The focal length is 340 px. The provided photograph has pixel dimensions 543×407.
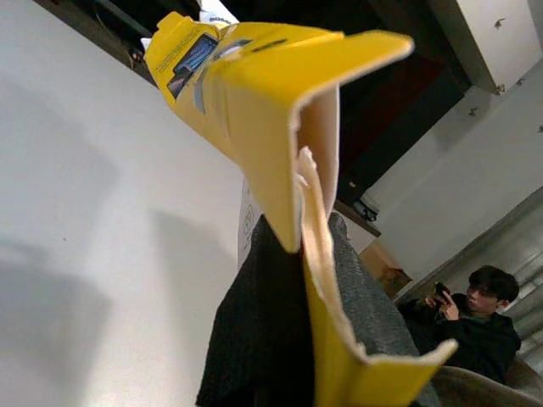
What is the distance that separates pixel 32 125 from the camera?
12.22 inches

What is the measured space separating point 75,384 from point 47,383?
0.044 feet

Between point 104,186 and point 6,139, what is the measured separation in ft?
0.267

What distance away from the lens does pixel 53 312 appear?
201mm

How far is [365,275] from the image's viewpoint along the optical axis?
0.068m

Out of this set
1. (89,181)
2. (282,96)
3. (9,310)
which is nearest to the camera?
(282,96)

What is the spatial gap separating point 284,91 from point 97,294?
22.2 cm

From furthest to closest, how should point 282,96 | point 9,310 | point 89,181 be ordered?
point 89,181, point 9,310, point 282,96

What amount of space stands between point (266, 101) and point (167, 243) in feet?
0.907

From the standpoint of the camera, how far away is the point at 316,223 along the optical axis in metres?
0.069

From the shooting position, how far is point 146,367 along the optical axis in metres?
0.215

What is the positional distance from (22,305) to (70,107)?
265 mm

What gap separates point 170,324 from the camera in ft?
0.833

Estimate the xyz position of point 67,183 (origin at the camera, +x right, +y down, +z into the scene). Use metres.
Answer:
(-0.172, -0.013, 0.287)

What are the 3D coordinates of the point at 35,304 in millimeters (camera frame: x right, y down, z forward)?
(-136, 61, 197)

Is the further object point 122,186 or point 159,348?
point 122,186

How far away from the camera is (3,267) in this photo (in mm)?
197

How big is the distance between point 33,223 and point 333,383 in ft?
0.801

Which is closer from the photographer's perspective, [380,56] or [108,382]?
[380,56]

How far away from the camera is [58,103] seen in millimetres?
368

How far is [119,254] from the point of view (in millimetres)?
271

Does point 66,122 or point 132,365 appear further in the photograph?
point 66,122

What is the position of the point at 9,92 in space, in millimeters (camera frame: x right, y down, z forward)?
(-248, -101, 324)
